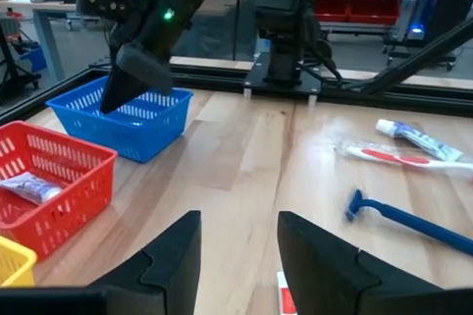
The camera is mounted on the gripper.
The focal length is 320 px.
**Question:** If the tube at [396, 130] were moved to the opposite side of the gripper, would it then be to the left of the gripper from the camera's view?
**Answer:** yes

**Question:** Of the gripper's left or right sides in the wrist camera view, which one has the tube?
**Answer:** right

